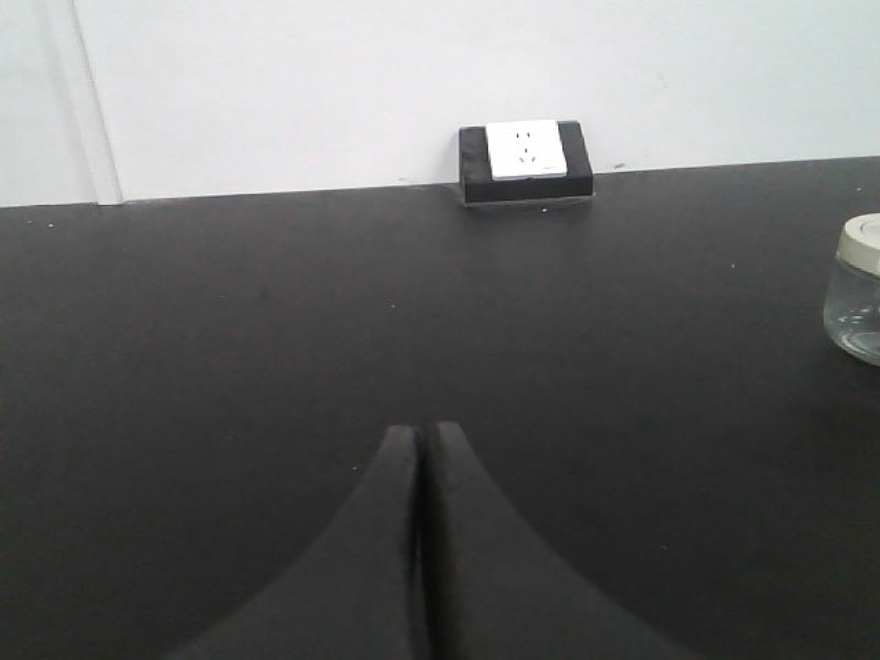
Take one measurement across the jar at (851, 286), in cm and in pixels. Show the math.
Real size ~ 8.6 cm
Edges: (851, 219), (851, 355)
Apparent size = 355 - 219 = 136 px
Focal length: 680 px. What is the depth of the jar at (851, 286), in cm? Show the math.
Distance = focal length * real size / apparent size = 680 * 8.6 / 136 = 43.0 cm
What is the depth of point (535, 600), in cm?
6.7
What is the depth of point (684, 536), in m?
0.310
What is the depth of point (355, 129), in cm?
82.3
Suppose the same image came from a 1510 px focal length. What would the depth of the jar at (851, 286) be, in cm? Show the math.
Distance = focal length * real size / apparent size = 1510 * 8.6 / 136 = 95.5 cm
